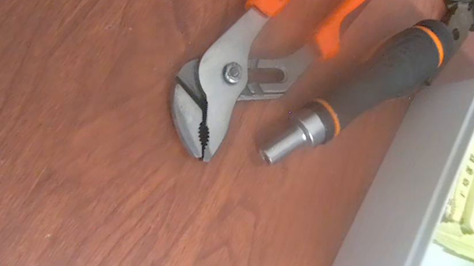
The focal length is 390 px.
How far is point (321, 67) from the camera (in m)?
0.25
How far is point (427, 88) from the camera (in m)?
0.28
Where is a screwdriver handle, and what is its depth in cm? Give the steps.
Location: (414, 52)
Endpoints: (368, 60), (396, 97)
Apparent size = √((396 - 368)² + (97 - 60)²) = 46 px
Physical size ≈ 2.7 cm
Distance = focal length · physical size / apparent size = 390 · 2.7 / 46 = 22.9 cm
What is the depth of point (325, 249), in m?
0.24
